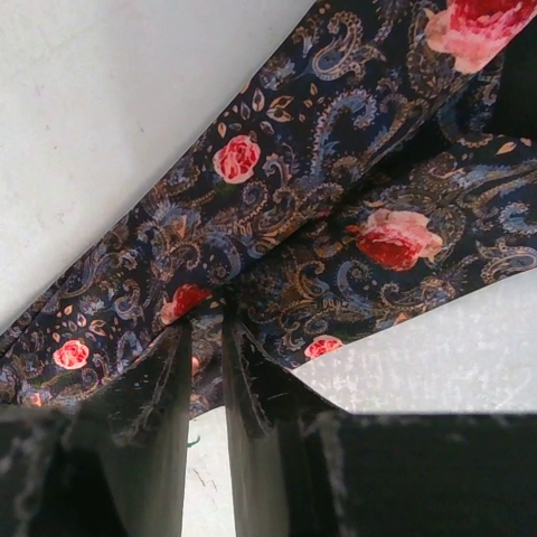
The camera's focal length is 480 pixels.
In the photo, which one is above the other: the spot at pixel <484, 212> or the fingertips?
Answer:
The spot at pixel <484, 212>.
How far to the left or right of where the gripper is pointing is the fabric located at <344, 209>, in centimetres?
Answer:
Right: 3.5 centimetres.
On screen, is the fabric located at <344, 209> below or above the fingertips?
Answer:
Above.
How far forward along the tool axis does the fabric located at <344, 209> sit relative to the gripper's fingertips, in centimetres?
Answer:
Approx. 0.7 centimetres.
